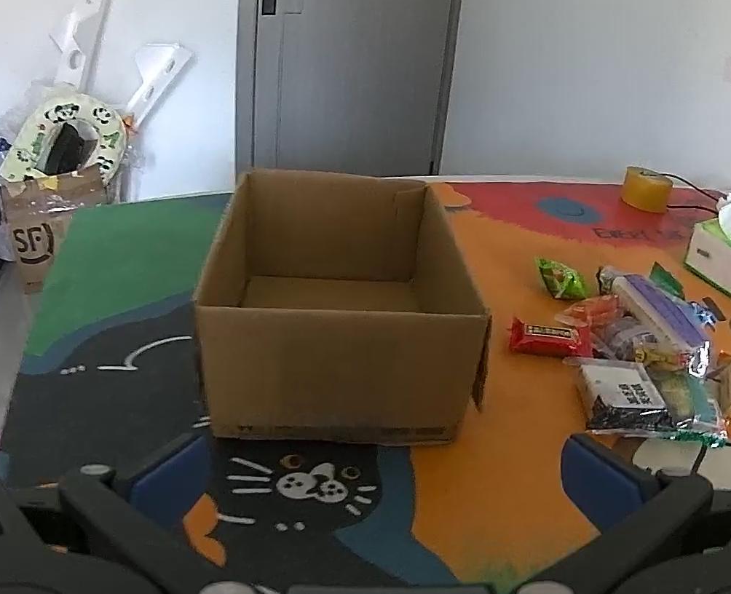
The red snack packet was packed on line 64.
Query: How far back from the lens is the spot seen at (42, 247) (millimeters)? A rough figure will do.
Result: 1605
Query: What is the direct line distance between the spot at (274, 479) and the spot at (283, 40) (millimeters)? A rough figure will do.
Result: 1893
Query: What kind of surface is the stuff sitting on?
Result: It's a tabletop painted in bright colours, with a black cat on it.
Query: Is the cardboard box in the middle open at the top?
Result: Yes, it's open.
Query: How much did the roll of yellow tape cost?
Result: Can't tell from the photo.
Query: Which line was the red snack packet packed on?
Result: It was packed on line 64.
